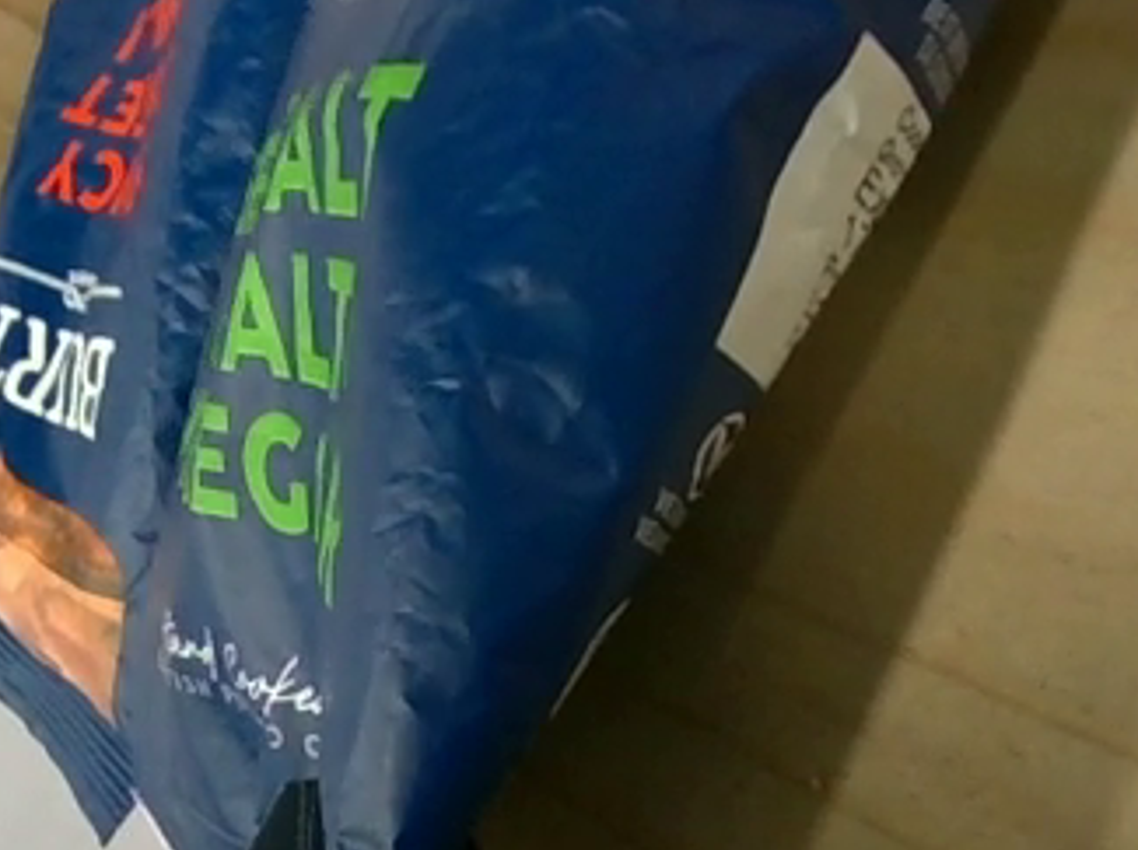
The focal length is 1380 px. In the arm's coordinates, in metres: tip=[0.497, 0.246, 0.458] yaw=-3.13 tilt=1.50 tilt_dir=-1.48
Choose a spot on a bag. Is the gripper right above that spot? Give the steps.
Bag: pixel (639, 33)
Going straight down, the gripper lands at: (368, 805)
Gap right in the image: about 0.069 m
Gap up in the image: about 0.030 m
Image right, in the arm's axes = (cos(yaw), sin(yaw)) = (cos(-3.13), sin(-3.13)) = (-1.000, -0.012)
Image up, in the arm's axes = (-sin(yaw), cos(yaw)) = (0.012, -1.000)
Move = gap right * image right + gap up * image up = 0.069 * (-1.000, -0.012) + 0.030 * (0.012, -1.000) = (-0.069, -0.031) m
Target = tip + move = (0.497, 0.246) + (-0.069, -0.031) = (0.428, 0.215) m
Distance to move = sqrt((-0.069)^2 + (-0.031)^2) = 0.076 m
Lined up (within 0.02 m)? 0.076 >= 0.02, so no
